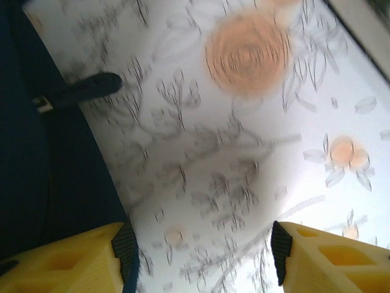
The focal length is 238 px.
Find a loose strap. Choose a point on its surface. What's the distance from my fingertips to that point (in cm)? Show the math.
Where the fingertips would meet: pixel (201, 234), depth ≈ 9.4 cm
Loose strap: pixel (85, 88), depth ≈ 10.0 cm
Ahead = object depth − fingertip depth = 10.0 − 9.4 = 0.6 cm
Right of the fingertips ≈ -4.9 cm
Down from the fingertips ≈ -5.9 cm
Straight-line distance = √(ahead² + right² + down²) = √(0.6² + (-4.9)² + (-5.9)²) = 7.7 cm
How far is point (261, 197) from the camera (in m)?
0.118
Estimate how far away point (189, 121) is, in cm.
11.5
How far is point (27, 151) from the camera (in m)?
0.102
